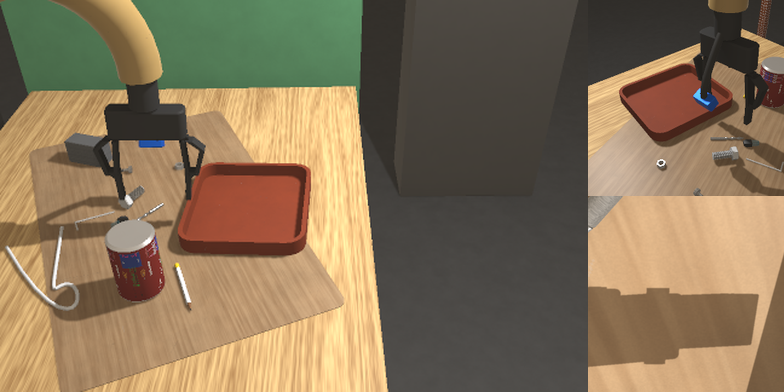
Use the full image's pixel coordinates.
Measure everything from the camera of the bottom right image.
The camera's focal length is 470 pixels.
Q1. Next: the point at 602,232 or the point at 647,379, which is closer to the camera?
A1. The point at 602,232 is nearer.

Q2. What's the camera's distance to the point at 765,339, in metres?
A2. 0.139 metres or so.

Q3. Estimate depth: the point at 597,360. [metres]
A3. Depth: 0.140 metres.

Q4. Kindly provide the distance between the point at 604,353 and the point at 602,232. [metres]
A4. Approximately 0.038 metres.

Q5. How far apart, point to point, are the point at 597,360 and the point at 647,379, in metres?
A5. I'd say 0.017 metres.

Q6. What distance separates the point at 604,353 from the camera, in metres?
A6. Maybe 0.139 metres.

